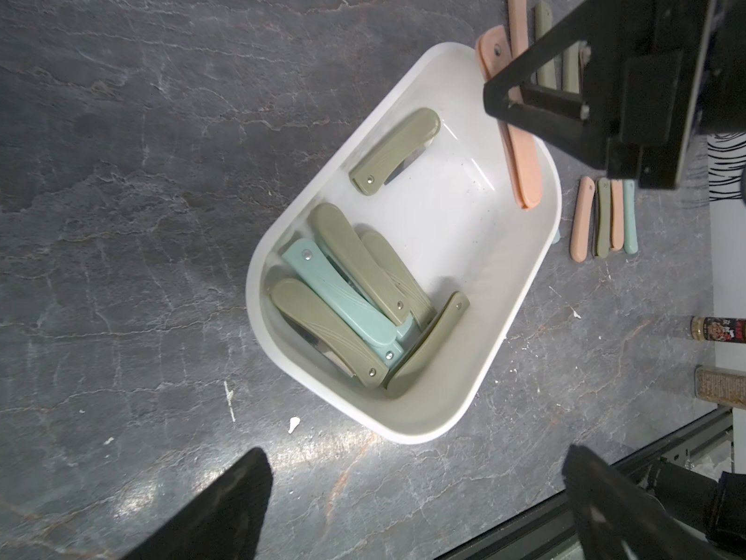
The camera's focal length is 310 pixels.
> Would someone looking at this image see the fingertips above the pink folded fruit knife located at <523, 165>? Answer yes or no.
No.
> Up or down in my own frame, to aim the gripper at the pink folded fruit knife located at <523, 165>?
Up.
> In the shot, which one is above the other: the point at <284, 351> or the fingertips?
The point at <284, 351>.
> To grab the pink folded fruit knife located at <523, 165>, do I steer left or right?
right
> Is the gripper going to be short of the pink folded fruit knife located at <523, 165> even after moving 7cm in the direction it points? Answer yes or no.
Yes.
